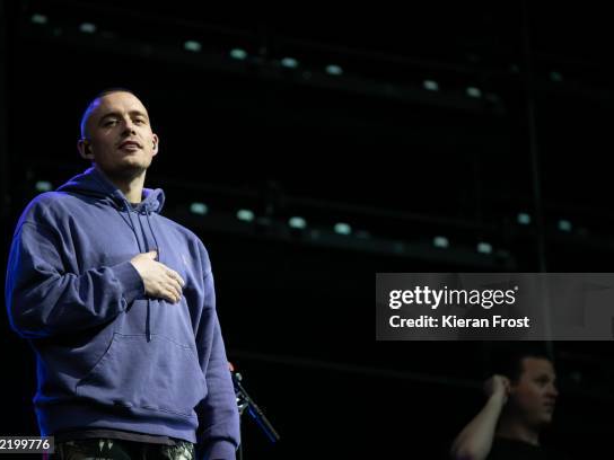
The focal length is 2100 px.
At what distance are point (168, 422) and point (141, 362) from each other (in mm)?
126

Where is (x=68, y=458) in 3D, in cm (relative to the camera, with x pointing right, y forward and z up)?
(-44, 390, -42)

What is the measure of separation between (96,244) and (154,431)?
0.51m

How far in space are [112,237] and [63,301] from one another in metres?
0.40

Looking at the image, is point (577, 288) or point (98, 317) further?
point (577, 288)

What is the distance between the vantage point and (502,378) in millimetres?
8603

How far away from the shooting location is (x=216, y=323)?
4703mm

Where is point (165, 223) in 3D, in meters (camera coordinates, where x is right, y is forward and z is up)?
(-0.32, 4.76, 0.01)

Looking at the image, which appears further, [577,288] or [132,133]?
[577,288]

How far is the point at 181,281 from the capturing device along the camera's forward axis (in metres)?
4.35

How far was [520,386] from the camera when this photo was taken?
332 inches

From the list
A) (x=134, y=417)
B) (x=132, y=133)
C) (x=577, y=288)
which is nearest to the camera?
(x=134, y=417)

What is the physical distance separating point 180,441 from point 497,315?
312 inches

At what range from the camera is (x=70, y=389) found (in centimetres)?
394

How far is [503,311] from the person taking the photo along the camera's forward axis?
39.6 ft

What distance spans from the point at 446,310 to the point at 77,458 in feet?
26.1

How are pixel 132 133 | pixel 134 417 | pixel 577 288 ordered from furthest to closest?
pixel 577 288
pixel 132 133
pixel 134 417

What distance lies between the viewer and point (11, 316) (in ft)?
13.5

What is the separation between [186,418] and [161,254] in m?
0.49

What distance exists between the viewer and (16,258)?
4.20 metres

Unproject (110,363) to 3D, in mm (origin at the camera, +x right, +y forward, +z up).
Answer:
(-376, 4014, -255)

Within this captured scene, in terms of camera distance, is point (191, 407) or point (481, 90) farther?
point (481, 90)

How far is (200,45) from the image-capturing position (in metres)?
13.1
